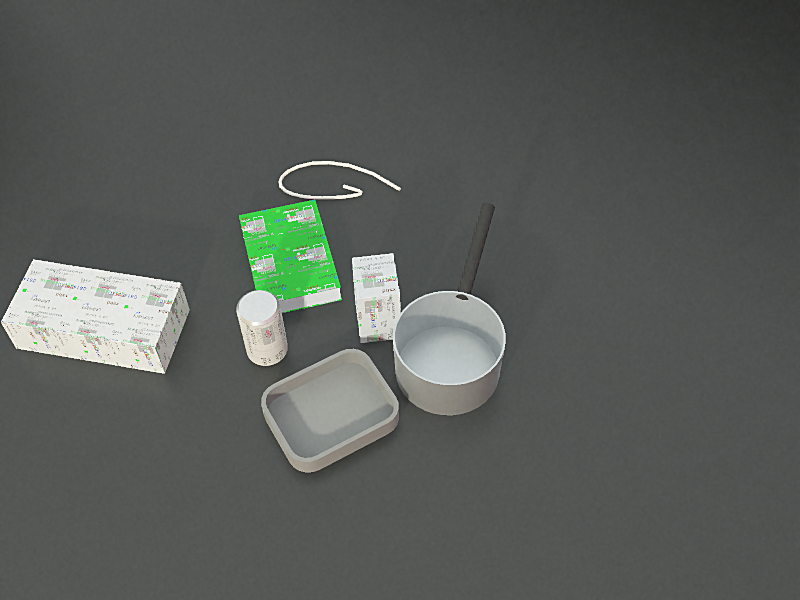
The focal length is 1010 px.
Seen from the camera, the book near (291, 255) lies at a depth of 1.70m.
The box near (97, 316) appears at a camera distance of 1.58m.
Between the spot at (363, 398) and the spot at (683, 36), the one closer to the camera is the spot at (363, 398).
From the viewpoint of this photo, the can near (262, 327) is 1.52m away.
The camera sees the spot at (335, 427) at a depth of 1.54m.
Along the camera's viewing axis, the spot at (75, 304) is 1.59m out.
